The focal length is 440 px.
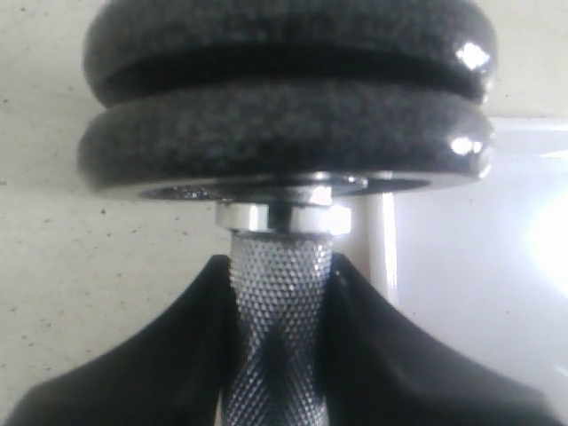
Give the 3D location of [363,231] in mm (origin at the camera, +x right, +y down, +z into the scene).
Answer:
(32, 15, 174)

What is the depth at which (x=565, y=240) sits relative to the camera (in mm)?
235

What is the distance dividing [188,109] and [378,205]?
0.127 meters

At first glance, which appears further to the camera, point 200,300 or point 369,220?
point 369,220

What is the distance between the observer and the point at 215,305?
3.53 inches

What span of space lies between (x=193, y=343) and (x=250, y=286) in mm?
22

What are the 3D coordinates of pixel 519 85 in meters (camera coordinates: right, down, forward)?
(0.121, -0.055, 0.226)

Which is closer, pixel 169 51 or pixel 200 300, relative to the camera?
pixel 169 51

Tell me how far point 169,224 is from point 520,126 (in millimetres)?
183

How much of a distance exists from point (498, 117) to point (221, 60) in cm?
19.4

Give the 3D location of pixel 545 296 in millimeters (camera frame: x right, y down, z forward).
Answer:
(135, 53, 226)

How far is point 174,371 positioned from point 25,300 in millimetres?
78

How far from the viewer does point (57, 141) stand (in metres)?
0.127

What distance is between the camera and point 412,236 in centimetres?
18.7

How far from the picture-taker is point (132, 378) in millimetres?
64

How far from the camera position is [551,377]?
0.225 meters

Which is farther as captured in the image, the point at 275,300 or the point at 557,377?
the point at 557,377

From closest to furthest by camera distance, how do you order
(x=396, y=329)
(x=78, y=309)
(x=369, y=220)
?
(x=396, y=329), (x=78, y=309), (x=369, y=220)

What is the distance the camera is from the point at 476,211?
0.206 meters

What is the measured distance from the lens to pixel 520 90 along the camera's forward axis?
0.226 metres

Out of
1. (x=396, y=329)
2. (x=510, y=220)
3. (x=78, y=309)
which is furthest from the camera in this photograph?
(x=510, y=220)

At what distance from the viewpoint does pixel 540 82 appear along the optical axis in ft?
0.768
